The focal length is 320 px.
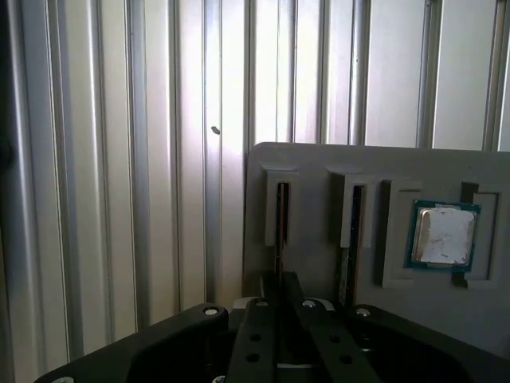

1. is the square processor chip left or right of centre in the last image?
Right
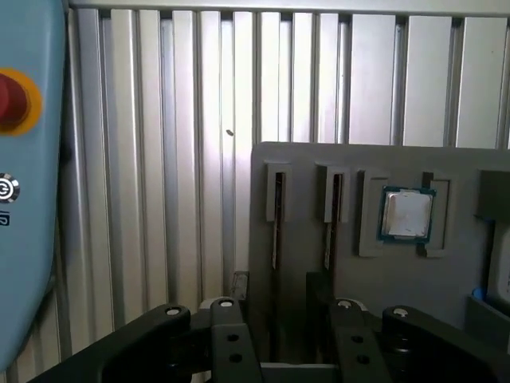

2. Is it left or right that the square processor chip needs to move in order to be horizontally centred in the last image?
Left
